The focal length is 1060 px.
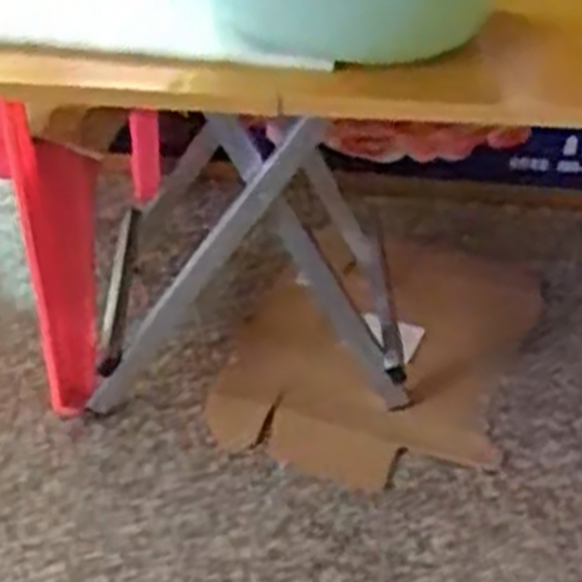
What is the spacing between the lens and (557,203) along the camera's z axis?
152.8cm

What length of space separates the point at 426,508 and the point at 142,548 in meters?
0.293

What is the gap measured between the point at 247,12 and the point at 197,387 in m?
0.458

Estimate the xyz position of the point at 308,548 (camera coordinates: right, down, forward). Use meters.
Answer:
(0.018, 0.256, 1.061)

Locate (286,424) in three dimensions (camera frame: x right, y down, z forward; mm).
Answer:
(-5, 155, 1235)

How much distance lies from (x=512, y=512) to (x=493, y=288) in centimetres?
40.9

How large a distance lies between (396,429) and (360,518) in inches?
6.65

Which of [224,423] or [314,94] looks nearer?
[314,94]

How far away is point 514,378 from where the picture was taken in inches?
49.38

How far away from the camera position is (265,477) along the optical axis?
1.128 meters

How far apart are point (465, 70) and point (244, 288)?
61.6 cm

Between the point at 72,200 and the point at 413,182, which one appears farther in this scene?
the point at 413,182

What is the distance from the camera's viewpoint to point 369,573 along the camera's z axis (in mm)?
1047

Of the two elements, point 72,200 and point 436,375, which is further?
point 436,375

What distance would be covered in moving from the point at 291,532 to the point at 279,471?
83 mm

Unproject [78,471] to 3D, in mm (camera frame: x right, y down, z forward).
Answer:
(-227, 192, 1131)

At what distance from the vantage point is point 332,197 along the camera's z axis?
1.318m

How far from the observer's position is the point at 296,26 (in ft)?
3.323

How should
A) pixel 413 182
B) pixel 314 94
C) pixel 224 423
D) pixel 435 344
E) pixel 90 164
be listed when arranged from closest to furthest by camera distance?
1. pixel 314 94
2. pixel 90 164
3. pixel 224 423
4. pixel 435 344
5. pixel 413 182

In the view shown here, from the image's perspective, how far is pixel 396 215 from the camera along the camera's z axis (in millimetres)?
1510

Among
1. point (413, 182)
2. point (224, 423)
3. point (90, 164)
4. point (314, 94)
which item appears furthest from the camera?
point (413, 182)

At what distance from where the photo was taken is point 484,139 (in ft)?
4.763

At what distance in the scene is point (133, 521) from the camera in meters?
1.087
